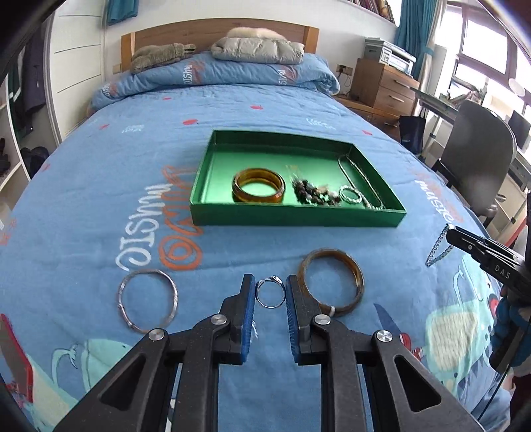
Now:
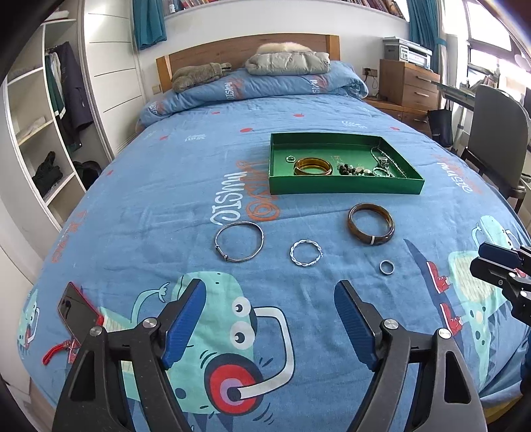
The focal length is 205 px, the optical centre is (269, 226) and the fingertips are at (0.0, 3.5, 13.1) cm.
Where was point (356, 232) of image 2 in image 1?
[308, 298]
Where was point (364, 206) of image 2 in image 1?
[324, 253]
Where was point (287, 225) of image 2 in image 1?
[209, 281]
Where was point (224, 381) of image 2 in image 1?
out of view
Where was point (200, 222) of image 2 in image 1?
[105, 262]
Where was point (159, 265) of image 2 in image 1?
[66, 317]
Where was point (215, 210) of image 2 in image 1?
[123, 245]
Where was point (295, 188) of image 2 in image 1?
[228, 218]
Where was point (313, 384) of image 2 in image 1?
out of view
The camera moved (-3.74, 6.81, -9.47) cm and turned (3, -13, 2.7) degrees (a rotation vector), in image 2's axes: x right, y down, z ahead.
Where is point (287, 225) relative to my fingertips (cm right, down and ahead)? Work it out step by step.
In image 1: (209, 281)
Lens distortion: small
Corrected for the turn = (209, 281) rotated by (-3, 13, -2.7) degrees = (259, 292)
Shift in y = 292 - 225 = 67 px
Pixels from centre = 292 - 226 = 66 px
Depth = (focal length · move down - pixels from centre · move ahead) / shift = (205 · 6.81 - 66 · (-9.47)) / 67 = (1396.05 - (-625.02)) / 67 = 2021.07 / 67 = 30.2 cm
Right of the camera ≈ 2.5 cm
Down from the camera ≈ -0.1 cm
From the fingertips = (right, down, depth) - fingertips = (2.5, -0.1, 30.2) - (0.0, 3.5, 13.1) = (2.5, -3.6, 17.1) cm
Would the fingertips close on that exact spot? no
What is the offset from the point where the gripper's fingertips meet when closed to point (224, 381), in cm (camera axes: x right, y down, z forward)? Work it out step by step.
In image 1: out of view, so can't triangulate
Depth ≈ 16.2 cm
Right of the camera ≈ -4.7 cm
Down from the camera ≈ 15.9 cm
From the fingertips = (right, down, depth) - fingertips = (-4.7, 15.9, 16.2) - (0.0, 3.5, 13.1) = (-4.7, 12.4, 3.1) cm
Would the fingertips close on that exact spot? no
